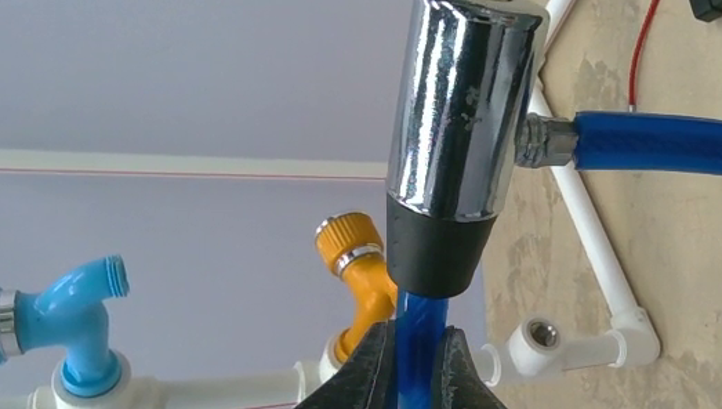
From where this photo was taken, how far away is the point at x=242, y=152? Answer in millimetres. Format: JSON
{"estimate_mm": 796}
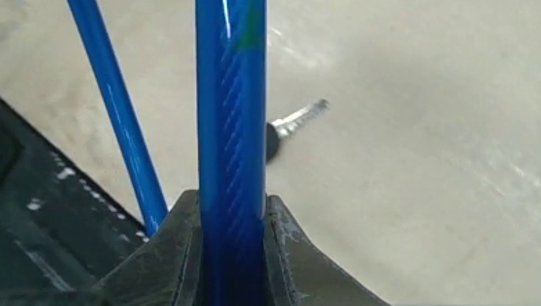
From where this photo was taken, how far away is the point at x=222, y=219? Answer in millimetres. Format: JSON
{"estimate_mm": 109}
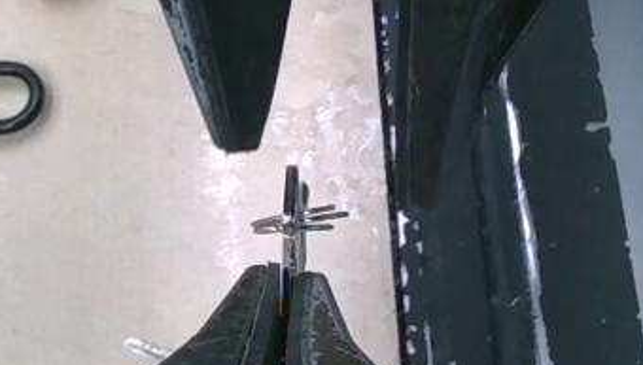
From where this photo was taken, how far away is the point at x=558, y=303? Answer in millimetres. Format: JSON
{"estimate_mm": 385}
